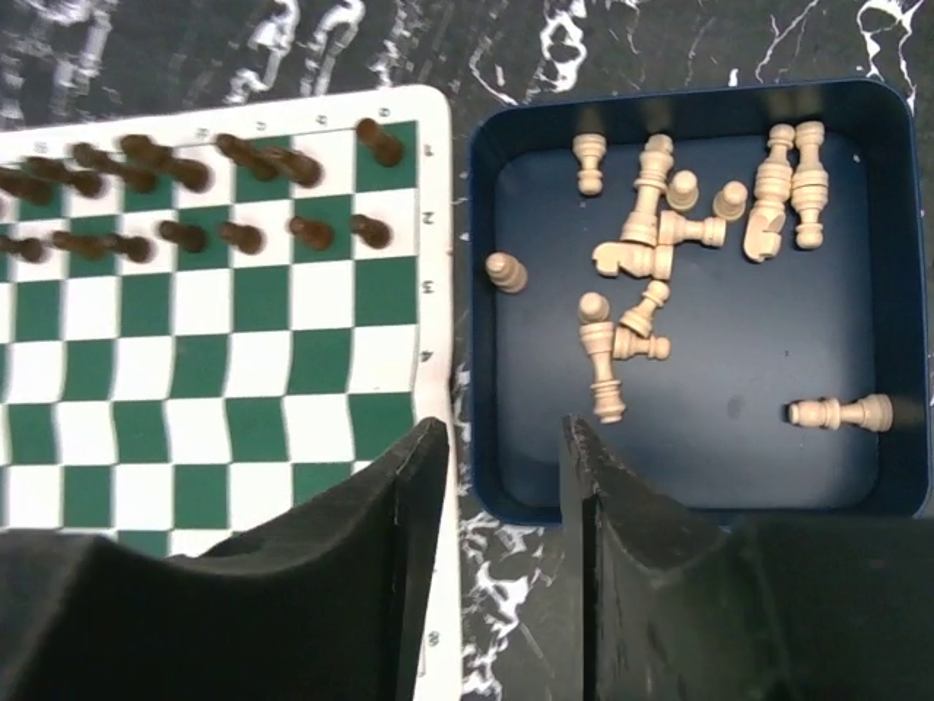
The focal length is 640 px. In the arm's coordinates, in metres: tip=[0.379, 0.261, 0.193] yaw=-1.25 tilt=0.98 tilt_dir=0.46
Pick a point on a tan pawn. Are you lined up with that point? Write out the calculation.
Tan pawn: at (637, 320)
Going straight down, the gripper lands at: (580, 423)
Gap right in the image ≈ 0.030 m
Gap up in the image ≈ 0.048 m
Image right, in the arm's axes = (cos(yaw), sin(yaw)) = (cos(-1.25), sin(-1.25)) = (0.315, -0.949)
Image up, in the arm's axes = (-sin(yaw), cos(yaw)) = (0.949, 0.315)
Move = gap right × image right + gap up × image up = 0.030 × (0.315, -0.949) + 0.048 × (0.949, 0.315) = (0.055, -0.013) m
Goal = tip + move = (0.379, 0.261) + (0.055, -0.013) = (0.434, 0.248) m
Length of the move = √(0.055² + (-0.013)²) = 0.057 m
Lined up (within 0.02 m)? 0.057 ≥ 0.02, so no
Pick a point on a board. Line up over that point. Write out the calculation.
Board: at (164, 393)
Going straight down, the gripper lands at: (580, 423)
Gap right in the image ≈ -0.237 m
Gap up in the image ≈ 0.017 m
Image right, in the arm's axes = (cos(yaw), sin(yaw)) = (cos(-1.25), sin(-1.25)) = (0.315, -0.949)
Image up, in the arm's axes = (-sin(yaw), cos(yaw)) = (0.949, 0.315)
Move = gap right × image right + gap up × image up = -0.237 × (0.315, -0.949) + 0.017 × (0.949, 0.315) = (-0.059, 0.230) m
Goal = tip + move = (0.379, 0.261) + (-0.059, 0.230) = (0.320, 0.491) m
Length of the move = √((-0.059)² + 0.230²) = 0.237 m
Lined up before moving (within 0.02 m)? 0.237 ≥ 0.02, so no
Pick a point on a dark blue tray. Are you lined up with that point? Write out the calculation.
Dark blue tray: at (800, 327)
Going straight down, the gripper lands at: (580, 423)
Gap right in the image ≈ 0.107 m
Gap up in the image ≈ 0.045 m
Image right, in the arm's axes = (cos(yaw), sin(yaw)) = (cos(-1.25), sin(-1.25)) = (0.315, -0.949)
Image up, in the arm's axes = (-sin(yaw), cos(yaw)) = (0.949, 0.315)
Move = gap right × image right + gap up × image up = 0.107 × (0.315, -0.949) + 0.045 × (0.949, 0.315) = (0.076, -0.087) m
Goal = tip + move = (0.379, 0.261) + (0.076, -0.087) = (0.455, 0.174) m
Length of the move = √(0.076² + (-0.087)²) = 0.116 m
Lined up (within 0.02 m)? 0.116 ≥ 0.02, so no
